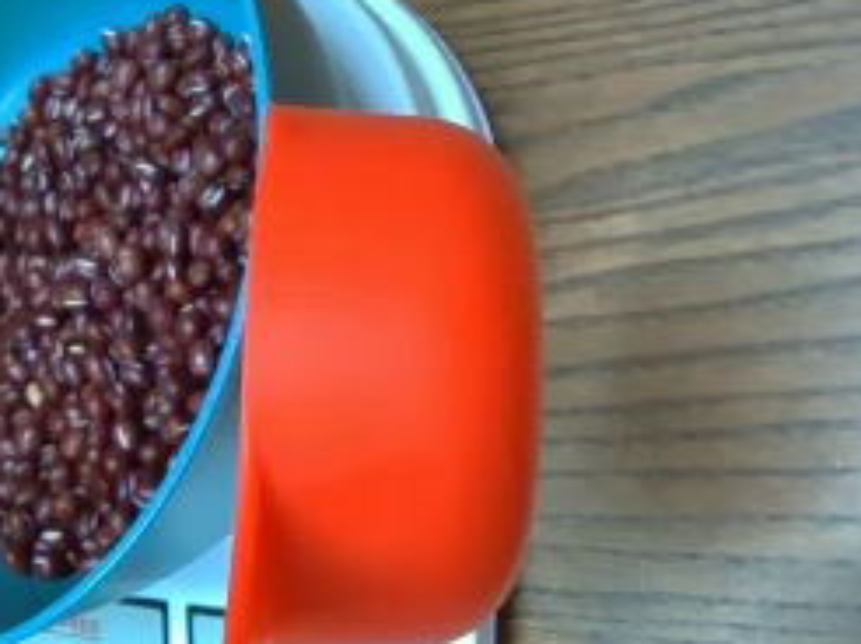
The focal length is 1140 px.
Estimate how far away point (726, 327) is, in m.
0.232
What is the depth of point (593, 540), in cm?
24.2
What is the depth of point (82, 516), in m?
0.247
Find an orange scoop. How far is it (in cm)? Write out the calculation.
Location: (390, 278)
Edge pixels: (242, 479), (529, 500)
Span in pixels = sqrt((529 - 242)^2 + (500 - 479)^2) = 288 px
True span ≈ 2.9 cm
Distance from the camera = focal length * true span / span in pixels = 1140 * 2.9 / 288 = 11.5 cm
